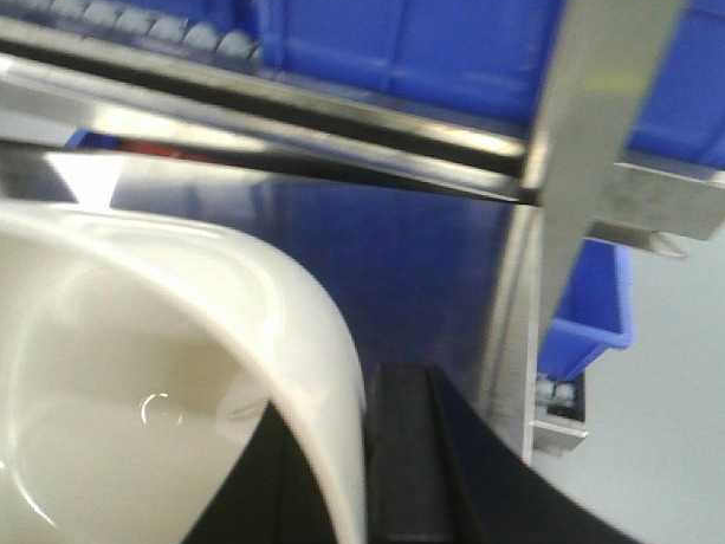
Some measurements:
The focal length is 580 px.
Input: Work out how far the white bin located at <159, 387> is from the camera's viewpoint. Report lengths in millimeters. Leave out the unit.
Output: 177
Input: Quick one: the surface at <49, 276> or the surface at <548, 124>, which is farther out from the camera?
Output: surface at <548, 124>
Input: Distance of the surface at <719, 97> from the lens? Report lengths in millimeters. Leave out the unit.
Output: 449
Input: Estimate the distance between the camera and the surface at <724, 206>. Report lengths in millimeters. Leave out the unit.
Output: 497
Input: For this image, determine the depth of the surface at <623, 408>. Report lengths in millimeters. Leave out the unit.
Output: 1202
Input: what depth is the surface at <526, 326> at
Report lengths in millimeters. Leave out the unit.
Output: 398
Input: In this picture, how far from the camera is the surface at <504, 105>? Report lengths in millimeters. Leave out the unit.
Output: 498
Input: Give an estimate of the distance between the surface at <623, 408> and the white bin located at <159, 387>. Report lengths in millimeters. Leave out the unit.
Output: 1205
